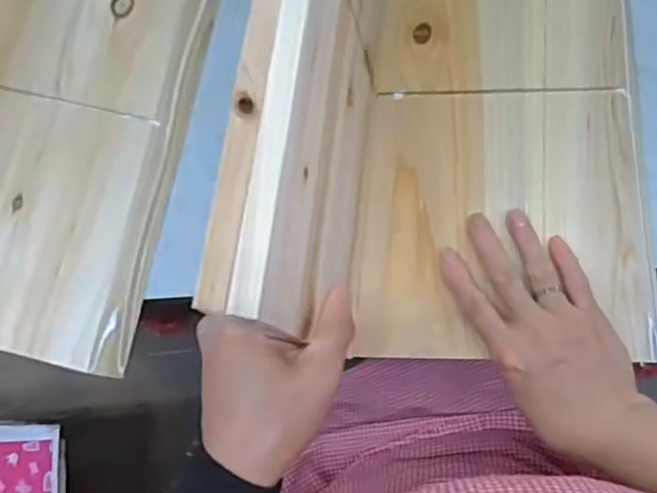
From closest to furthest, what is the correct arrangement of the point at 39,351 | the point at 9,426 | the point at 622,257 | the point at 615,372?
the point at 615,372 → the point at 622,257 → the point at 39,351 → the point at 9,426

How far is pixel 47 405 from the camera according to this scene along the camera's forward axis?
1355 millimetres

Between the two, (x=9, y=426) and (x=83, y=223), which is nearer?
(x=83, y=223)

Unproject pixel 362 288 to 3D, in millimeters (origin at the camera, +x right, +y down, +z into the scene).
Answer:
(28, 32, 451)

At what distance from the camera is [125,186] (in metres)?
0.513

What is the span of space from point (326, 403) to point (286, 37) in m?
0.180

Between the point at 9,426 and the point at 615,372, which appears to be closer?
the point at 615,372

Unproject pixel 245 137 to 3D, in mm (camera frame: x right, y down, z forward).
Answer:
(-31, -44, 262)

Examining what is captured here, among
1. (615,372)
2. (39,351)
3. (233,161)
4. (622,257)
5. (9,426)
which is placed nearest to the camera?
(233,161)

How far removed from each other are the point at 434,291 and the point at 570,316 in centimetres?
9.9

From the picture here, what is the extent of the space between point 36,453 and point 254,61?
2.327 ft

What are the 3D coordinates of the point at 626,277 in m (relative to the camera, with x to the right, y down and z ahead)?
(0.212, 0.022, 0.401)

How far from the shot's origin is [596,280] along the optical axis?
408 millimetres

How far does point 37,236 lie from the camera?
1.731 ft

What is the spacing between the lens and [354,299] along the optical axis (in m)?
0.451

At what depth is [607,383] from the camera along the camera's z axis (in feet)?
1.183

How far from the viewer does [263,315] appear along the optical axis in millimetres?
254

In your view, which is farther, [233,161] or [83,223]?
[83,223]

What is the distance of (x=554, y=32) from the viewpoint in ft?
1.484

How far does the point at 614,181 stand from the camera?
1.370ft

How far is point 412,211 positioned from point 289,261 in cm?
18.5

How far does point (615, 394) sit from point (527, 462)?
0.122 meters

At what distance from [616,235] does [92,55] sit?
1.453 ft
